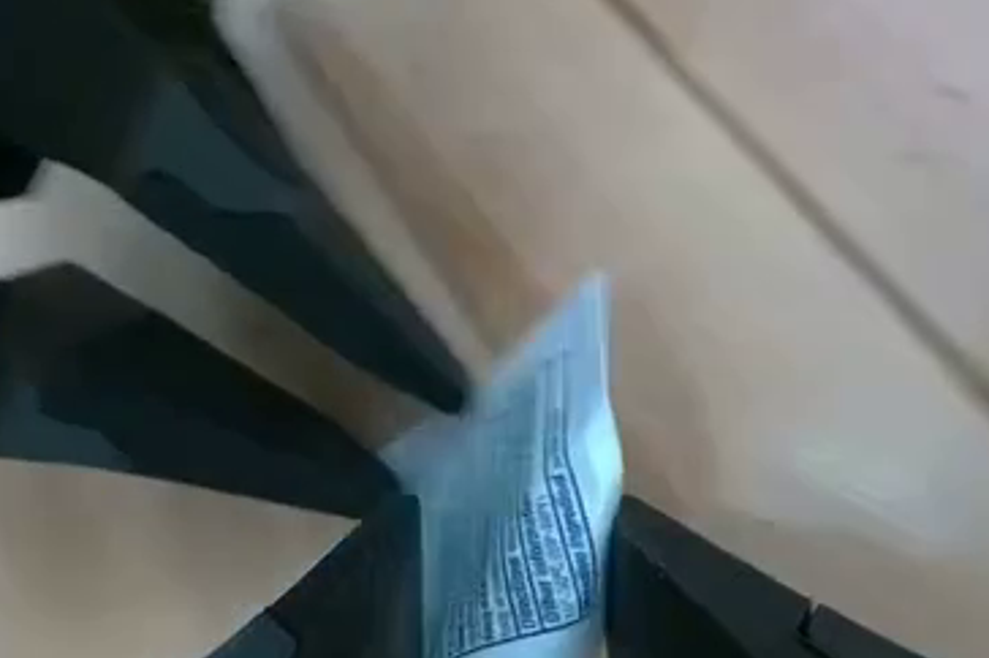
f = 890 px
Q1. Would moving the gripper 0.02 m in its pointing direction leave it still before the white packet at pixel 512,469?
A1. No

